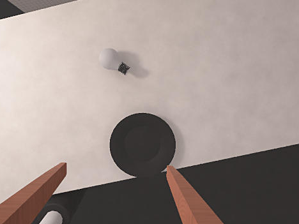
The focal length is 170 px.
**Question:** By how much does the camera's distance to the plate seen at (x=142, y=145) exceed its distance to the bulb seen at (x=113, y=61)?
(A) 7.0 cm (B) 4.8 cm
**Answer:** A

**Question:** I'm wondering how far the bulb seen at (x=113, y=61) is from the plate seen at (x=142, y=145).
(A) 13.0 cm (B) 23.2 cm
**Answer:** B

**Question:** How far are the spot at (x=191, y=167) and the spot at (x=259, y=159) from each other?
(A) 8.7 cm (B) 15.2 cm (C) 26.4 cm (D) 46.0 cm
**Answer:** D

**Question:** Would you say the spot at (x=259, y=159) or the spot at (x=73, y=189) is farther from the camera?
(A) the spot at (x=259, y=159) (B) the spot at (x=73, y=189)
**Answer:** A

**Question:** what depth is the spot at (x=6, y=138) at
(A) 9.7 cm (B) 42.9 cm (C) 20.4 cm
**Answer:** B

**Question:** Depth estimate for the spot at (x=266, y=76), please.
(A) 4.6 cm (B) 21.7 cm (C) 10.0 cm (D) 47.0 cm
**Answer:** D

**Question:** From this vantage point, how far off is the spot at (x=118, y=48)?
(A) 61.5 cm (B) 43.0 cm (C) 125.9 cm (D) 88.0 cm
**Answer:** B

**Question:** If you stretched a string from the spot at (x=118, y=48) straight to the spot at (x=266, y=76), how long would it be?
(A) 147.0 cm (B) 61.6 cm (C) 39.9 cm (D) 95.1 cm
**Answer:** C

